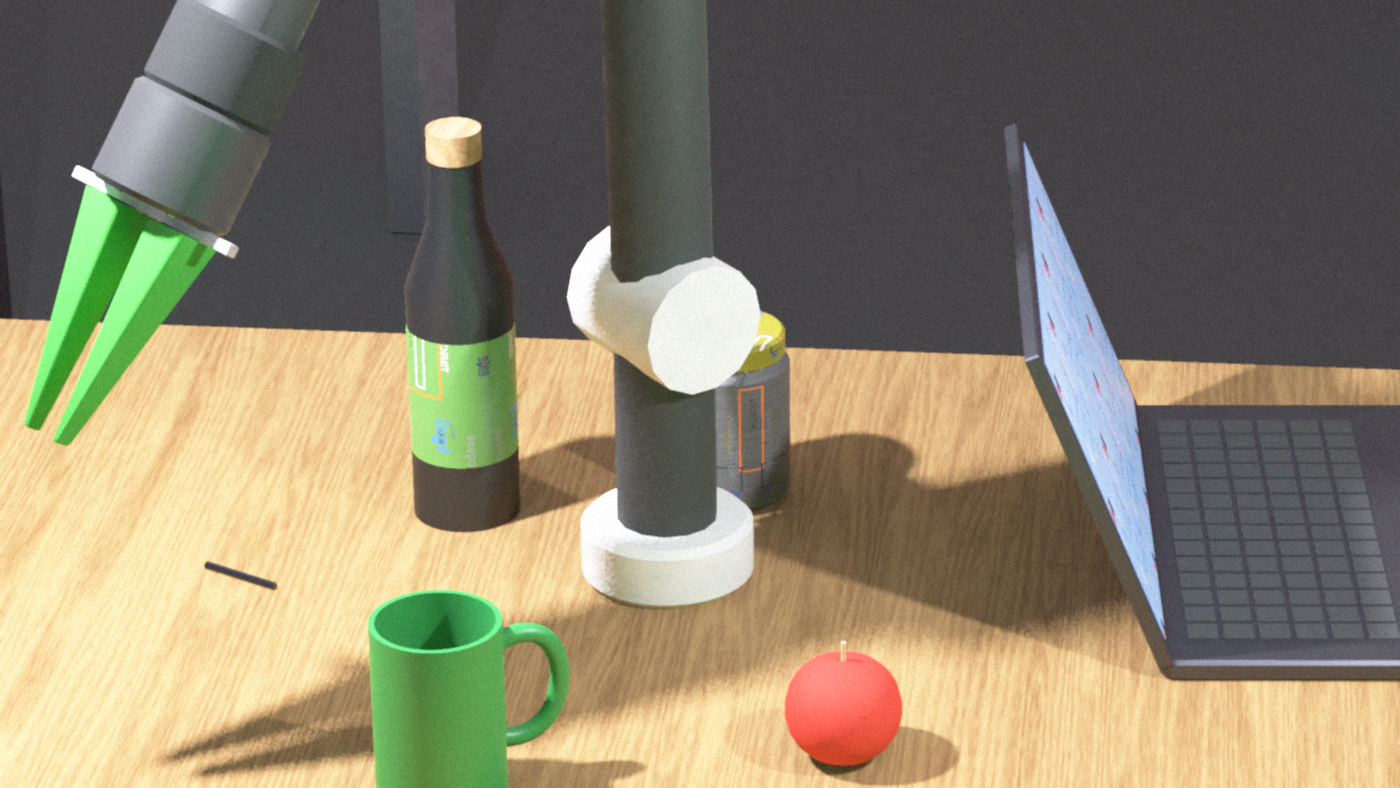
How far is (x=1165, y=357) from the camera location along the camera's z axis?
4795 mm

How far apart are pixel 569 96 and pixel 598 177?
0.824 ft

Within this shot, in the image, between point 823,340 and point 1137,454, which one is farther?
point 823,340

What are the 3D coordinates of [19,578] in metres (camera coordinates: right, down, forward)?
(-0.373, 0.101, 2.541)

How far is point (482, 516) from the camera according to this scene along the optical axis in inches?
101.64

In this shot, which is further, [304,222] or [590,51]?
[590,51]

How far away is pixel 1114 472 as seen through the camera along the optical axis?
8.087 ft

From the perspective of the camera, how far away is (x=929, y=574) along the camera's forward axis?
8.308 feet

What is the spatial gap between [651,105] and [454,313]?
0.668ft

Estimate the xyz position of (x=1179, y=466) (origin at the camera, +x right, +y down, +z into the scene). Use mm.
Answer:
(271, 41, 2619)

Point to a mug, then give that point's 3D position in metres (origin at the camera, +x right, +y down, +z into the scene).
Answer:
[450, 690], at (-0.122, 0.145, 2.265)

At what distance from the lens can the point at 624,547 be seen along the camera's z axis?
2.491 metres

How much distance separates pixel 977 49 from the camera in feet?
18.354

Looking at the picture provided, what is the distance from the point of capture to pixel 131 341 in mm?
2262

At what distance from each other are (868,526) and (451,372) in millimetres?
249

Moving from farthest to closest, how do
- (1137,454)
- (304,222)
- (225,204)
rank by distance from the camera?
1. (304,222)
2. (1137,454)
3. (225,204)

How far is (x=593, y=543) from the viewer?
250.3cm

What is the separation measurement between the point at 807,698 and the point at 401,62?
2770 mm
